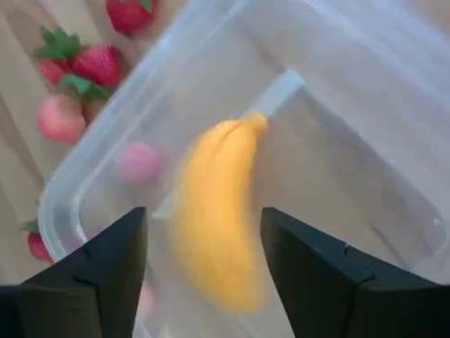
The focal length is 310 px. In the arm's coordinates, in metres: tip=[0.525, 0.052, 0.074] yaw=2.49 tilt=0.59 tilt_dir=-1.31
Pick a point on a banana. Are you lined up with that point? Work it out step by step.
Banana: at (215, 238)
Spot straight below the gripper: (245, 208)
Offset right in the picture: about -0.013 m
Offset up in the picture: about -0.014 m
Picture right, in the arm's axes = (cos(yaw), sin(yaw)) = (cos(2.49), sin(2.49)) = (-0.795, 0.606)
Picture up, in the arm's axes = (-sin(yaw), cos(yaw)) = (-0.606, -0.795)
Move = offset right * picture right + offset up * picture up = -0.013 * (-0.795, 0.606) + (-0.014) * (-0.606, -0.795) = (0.019, 0.003) m
Target = tip + move = (0.525, 0.052) + (0.019, 0.003) = (0.544, 0.055) m
Distance to move = sqrt(0.019^2 + 0.003^2) = 0.019 m
Lined up (within 0.02 m)? 0.019 < 0.02, so yes
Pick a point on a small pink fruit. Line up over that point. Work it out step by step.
Small pink fruit: at (63, 123)
Spot straight below the gripper: (245, 208)
Offset right in the picture: about -0.124 m
Offset up in the picture: about 0.049 m
Picture right, in the arm's axes = (cos(yaw), sin(yaw)) = (cos(2.49), sin(2.49)) = (-0.795, 0.606)
Picture up, in the arm's axes = (-sin(yaw), cos(yaw)) = (-0.606, -0.795)
Move = offset right * picture right + offset up * picture up = -0.124 * (-0.795, 0.606) + 0.049 * (-0.606, -0.795) = (0.069, -0.114) m
Target = tip + move = (0.525, 0.052) + (0.069, -0.114) = (0.594, -0.062) m
Distance to move = sqrt(0.069^2 + (-0.114)^2) = 0.133 m
Lined up before moving (within 0.02 m)? 0.133 >= 0.02, so no
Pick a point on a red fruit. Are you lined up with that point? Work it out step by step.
Red fruit: at (96, 64)
Spot straight below the gripper: (245, 208)
Offset right in the picture: about -0.095 m
Offset up in the picture: about 0.083 m
Picture right, in the arm's axes = (cos(yaw), sin(yaw)) = (cos(2.49), sin(2.49)) = (-0.795, 0.606)
Picture up, in the arm's axes = (-sin(yaw), cos(yaw)) = (-0.606, -0.795)
Move = offset right * picture right + offset up * picture up = -0.095 * (-0.795, 0.606) + 0.083 * (-0.606, -0.795) = (0.025, -0.124) m
Target = tip + move = (0.525, 0.052) + (0.025, -0.124) = (0.550, -0.072) m
Distance to move = sqrt(0.025^2 + (-0.124)^2) = 0.126 m
Lined up (within 0.02 m)? 0.126 >= 0.02, so no
